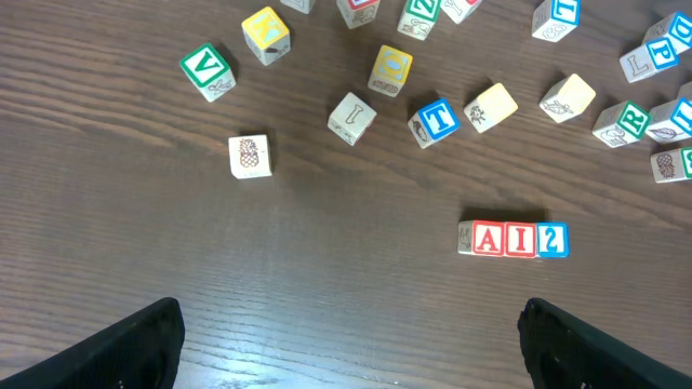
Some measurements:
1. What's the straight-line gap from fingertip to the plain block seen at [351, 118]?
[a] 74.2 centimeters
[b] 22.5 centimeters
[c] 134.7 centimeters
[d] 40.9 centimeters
[b]
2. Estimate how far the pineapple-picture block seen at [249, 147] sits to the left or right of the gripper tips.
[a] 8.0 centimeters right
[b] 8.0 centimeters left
[b]
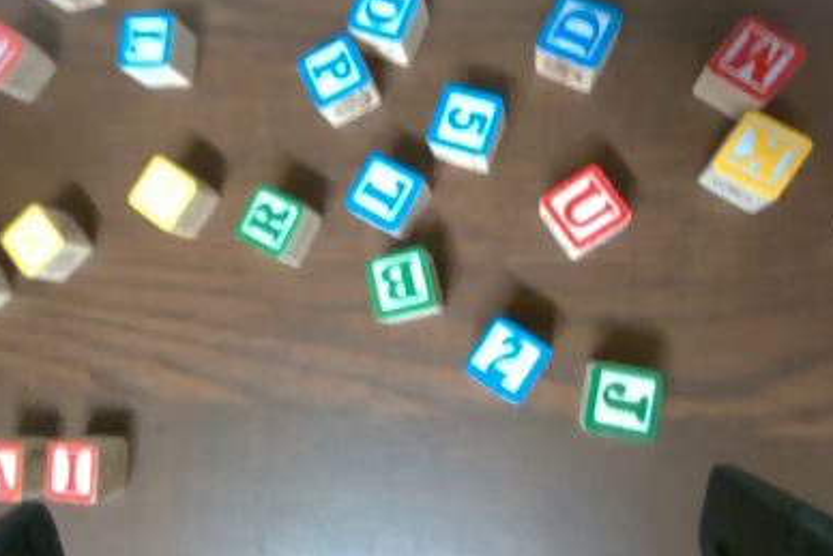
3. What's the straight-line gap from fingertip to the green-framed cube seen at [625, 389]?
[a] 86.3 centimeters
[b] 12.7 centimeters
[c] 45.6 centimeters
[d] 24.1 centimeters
[d]
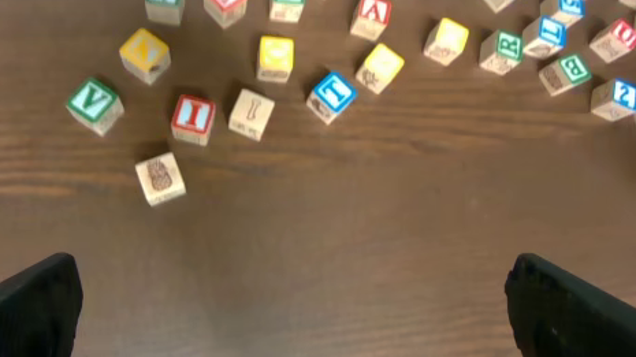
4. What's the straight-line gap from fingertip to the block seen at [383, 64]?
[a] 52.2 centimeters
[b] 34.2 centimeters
[b]
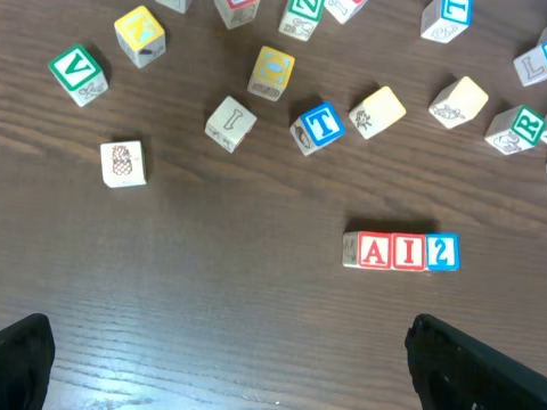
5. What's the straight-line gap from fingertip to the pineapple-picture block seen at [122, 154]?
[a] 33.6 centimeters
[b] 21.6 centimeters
[b]
